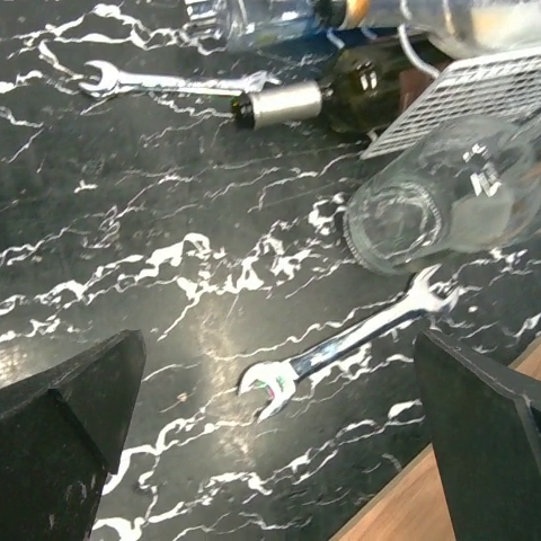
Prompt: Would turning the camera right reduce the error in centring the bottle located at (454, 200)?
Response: yes

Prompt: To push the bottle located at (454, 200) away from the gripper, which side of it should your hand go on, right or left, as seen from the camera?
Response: left

